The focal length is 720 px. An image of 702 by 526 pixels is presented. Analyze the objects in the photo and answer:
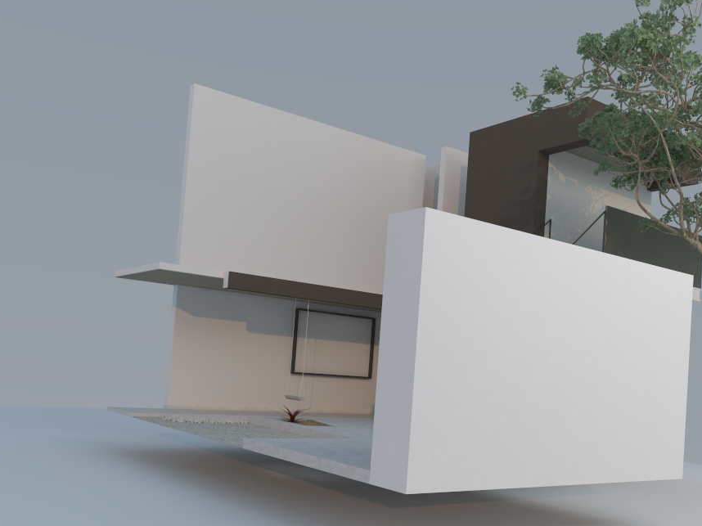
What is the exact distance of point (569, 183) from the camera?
13.8 meters

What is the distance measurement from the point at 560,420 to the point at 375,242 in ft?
29.2

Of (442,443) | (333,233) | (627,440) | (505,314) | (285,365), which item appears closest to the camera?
(442,443)

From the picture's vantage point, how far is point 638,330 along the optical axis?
7774 mm

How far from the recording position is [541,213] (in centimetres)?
1322

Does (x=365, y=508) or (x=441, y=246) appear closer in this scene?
(x=441, y=246)

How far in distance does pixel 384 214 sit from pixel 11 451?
862 centimetres

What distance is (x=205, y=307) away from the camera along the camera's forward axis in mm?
13019

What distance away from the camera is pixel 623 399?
24.7ft

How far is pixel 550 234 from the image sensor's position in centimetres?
1330

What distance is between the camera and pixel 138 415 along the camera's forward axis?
36.1 feet

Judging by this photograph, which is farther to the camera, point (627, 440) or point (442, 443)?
point (627, 440)

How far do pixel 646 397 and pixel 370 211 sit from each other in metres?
8.52

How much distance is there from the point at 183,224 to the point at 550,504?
7682 millimetres

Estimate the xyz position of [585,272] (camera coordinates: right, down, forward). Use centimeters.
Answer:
(234, 10, 728)

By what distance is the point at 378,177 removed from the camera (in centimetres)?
1564

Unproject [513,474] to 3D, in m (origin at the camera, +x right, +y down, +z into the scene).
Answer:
(1.49, 1.93, 6.47)

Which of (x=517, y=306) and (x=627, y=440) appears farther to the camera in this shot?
(x=627, y=440)

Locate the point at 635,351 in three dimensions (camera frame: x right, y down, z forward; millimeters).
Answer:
(3047, 945, 7719)

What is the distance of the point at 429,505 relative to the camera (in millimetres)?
8703

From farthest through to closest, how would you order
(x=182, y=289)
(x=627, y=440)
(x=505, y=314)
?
(x=182, y=289)
(x=627, y=440)
(x=505, y=314)

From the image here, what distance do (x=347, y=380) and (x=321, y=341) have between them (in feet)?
3.42

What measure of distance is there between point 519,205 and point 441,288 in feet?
25.5
